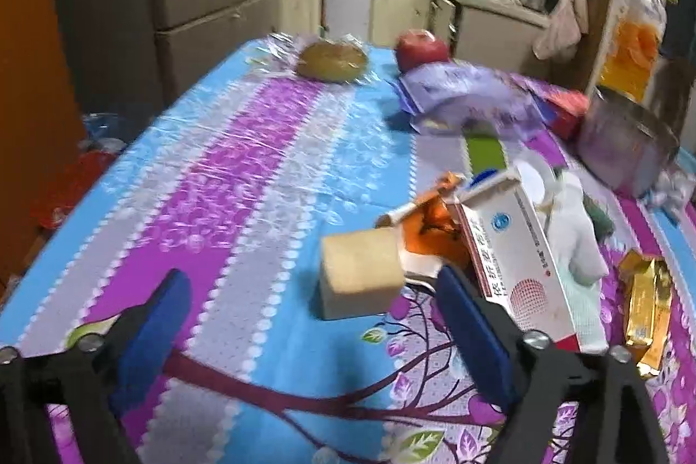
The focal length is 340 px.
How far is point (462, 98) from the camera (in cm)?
31.3
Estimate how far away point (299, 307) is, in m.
0.19
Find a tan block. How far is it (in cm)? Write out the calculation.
Location: (361, 271)
Endpoints: (320, 278), (402, 268)
Size in pixels = √((402 − 320)² + (278 − 268)²) = 83 px
Actual size ≈ 4.2 cm
Depth = focal length × actual size / size in pixels = 340 × 4.2 / 83 = 17.2 cm
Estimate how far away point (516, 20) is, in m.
1.19
